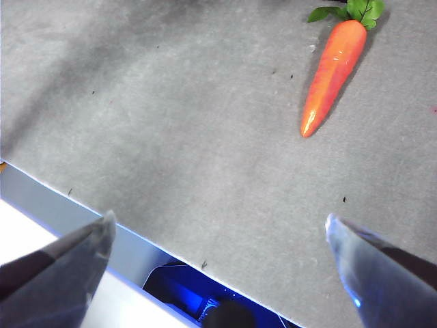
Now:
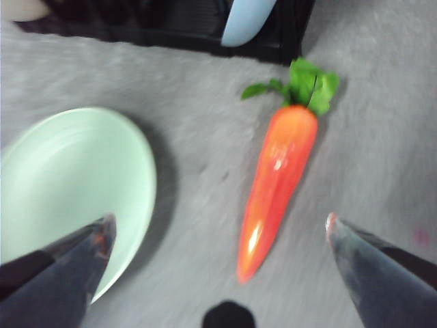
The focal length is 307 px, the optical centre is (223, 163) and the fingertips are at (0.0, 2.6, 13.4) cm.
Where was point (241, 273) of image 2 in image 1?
[303, 131]
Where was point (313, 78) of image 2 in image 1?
[366, 3]
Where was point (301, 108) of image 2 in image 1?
[356, 21]
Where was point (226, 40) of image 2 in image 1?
out of view
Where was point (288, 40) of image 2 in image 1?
out of view
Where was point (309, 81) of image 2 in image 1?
[362, 6]
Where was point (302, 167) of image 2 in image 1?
[353, 64]
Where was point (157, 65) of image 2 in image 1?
[238, 2]
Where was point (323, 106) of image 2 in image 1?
[371, 24]
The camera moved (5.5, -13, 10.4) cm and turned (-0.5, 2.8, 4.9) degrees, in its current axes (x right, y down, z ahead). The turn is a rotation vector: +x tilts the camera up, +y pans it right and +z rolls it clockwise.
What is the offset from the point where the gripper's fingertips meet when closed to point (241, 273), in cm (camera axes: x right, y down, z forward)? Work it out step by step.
Same point in image 1: (303, 131)
Lens distortion: small
With the camera's turn undone = (303, 131) rotated by (0.5, -2.8, -4.9) degrees = (284, 123)
Parallax in y = 123 − 273 = -150 px
Pixels from centre = 123 − 163 = -40 px
Depth = (focal length × move down − pixels from centre × move ahead) / parallax = (307 × (-13) − (-40) × 10.4) / (-150) = (-3991 − (-416)) / (-150) = -3575 / (-150) = 23.8 cm
Right of the camera = (x − centre x) × depth / focal length = (241 − 223) × 23.8 / 307 = 1.4 cm
Down from the camera = (y − centre y) × depth / focal length = (273 − 163) × 23.8 / 307 = 8.5 cm
Offset = (right, down, depth) − fingertips = (1.4, 8.5, 23.8) − (0.0, 2.6, 13.4) = (1.4, 5.9, 10.4) cm
Is that point where the fingertips would close? no
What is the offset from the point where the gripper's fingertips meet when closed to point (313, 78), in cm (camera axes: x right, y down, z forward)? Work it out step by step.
Same point in image 1: (366, 3)
Lens distortion: small
With the camera's turn undone = (366, 3) rotated by (0.5, -2.8, -4.9) degrees = (335, -8)
Parallax in y = -8 − 78 = -86 px
Pixels from centre = -8 − 163 = -171 px
Depth = (focal length × move down − pixels from centre × move ahead) / parallax = (307 × (-13) − (-171) × 10.4) / (-86) = (-3991 − (-1778.4)) / (-86) = -2212.6 / (-86) = 25.7 cm
Right of the camera = (x − centre x) × depth / focal length = (313 − 223) × 25.7 / 307 = 7.5 cm
Down from the camera = (y − centre y) × depth / focal length = (78 − 163) × 25.7 / 307 = -7.1 cm
Offset = (right, down, depth) − fingertips = (7.5, -7.1, 25.7) − (0.0, 2.6, 13.4) = (7.5, -9.7, 12.3) cm
Is that point where the fingertips would close? no
